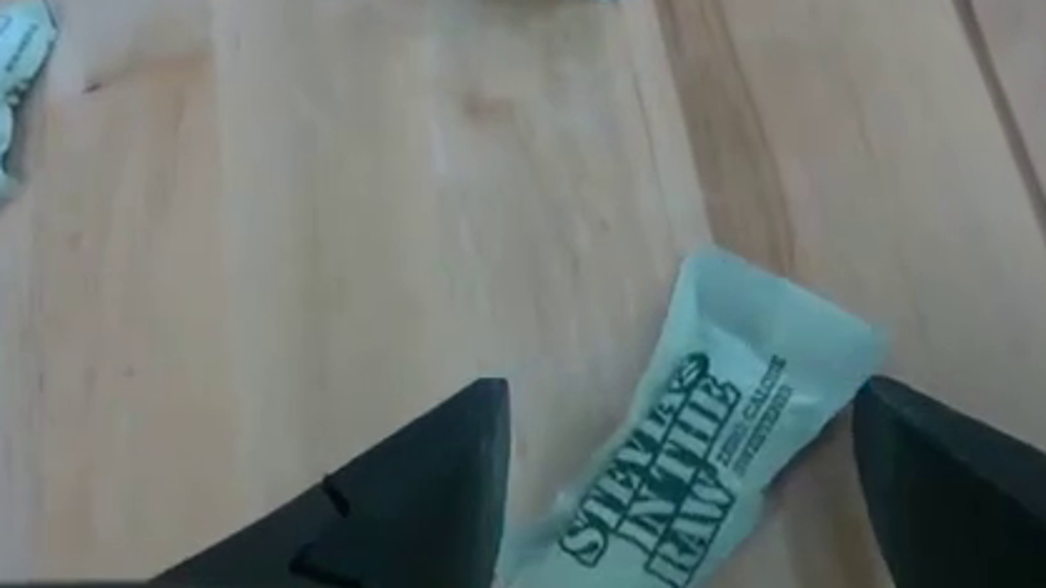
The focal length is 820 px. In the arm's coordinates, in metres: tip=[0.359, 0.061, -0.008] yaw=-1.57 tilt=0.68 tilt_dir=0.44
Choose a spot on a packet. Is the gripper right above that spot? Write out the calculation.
Packet: pixel (764, 359)
Going straight down, the gripper lands at: (703, 422)
Gap right in the picture ≈ 0.009 m
Gap up in the picture ≈ 0.009 m
Picture right, in the arm's axes = (cos(yaw), sin(yaw)) = (cos(-1.57), sin(-1.57)) = (0.001, -1.000)
Picture up, in the arm's axes = (-sin(yaw), cos(yaw)) = (1.000, 0.001)
Move = gap right · picture right + gap up · picture up = 0.009 · (0.001, -1.000) + 0.009 · (1.000, 0.001) = (0.009, -0.009) m
New position = tip + move = (0.359, 0.061) + (0.009, -0.009) = (0.368, 0.052) m
Distance to move = √(0.009² + (-0.009)²) = 0.013 m
Lined up (within 0.02 m)? 0.013 < 0.02, so yes
